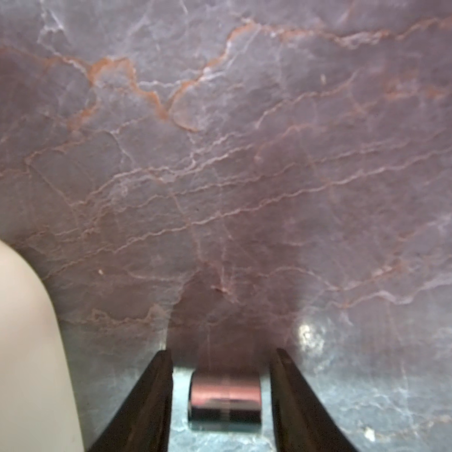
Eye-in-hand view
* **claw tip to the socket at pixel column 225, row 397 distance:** 11mm
